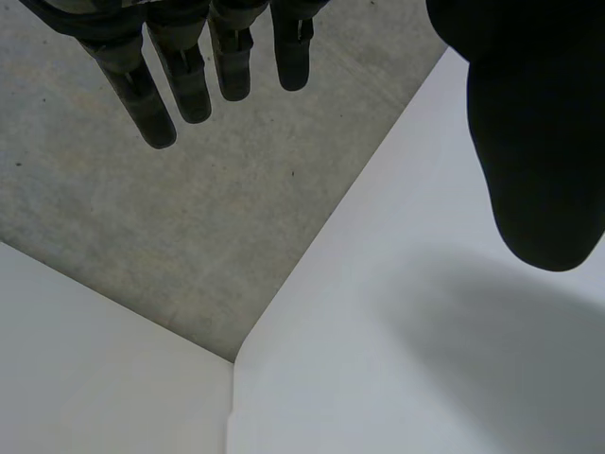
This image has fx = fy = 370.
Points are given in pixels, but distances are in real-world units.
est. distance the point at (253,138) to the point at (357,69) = 215 millimeters
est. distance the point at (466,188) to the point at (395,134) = 299 millimeters
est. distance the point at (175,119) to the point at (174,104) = 24 millimeters
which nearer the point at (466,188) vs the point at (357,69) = The point at (466,188)
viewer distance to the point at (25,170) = 586 millimeters
